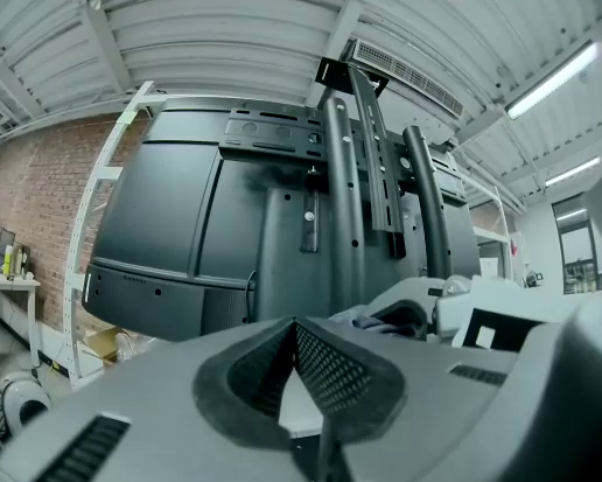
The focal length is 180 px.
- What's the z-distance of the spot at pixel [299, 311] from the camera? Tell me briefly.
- It's about 286 mm away.
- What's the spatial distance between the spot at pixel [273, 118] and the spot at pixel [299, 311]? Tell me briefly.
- Estimated: 378 mm.
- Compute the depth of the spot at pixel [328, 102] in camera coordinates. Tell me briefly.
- The spot at pixel [328, 102] sits about 305 mm away.
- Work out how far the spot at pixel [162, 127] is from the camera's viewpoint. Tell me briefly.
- That's 348 mm.
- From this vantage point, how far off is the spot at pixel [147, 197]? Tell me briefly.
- I'd estimate 301 mm.
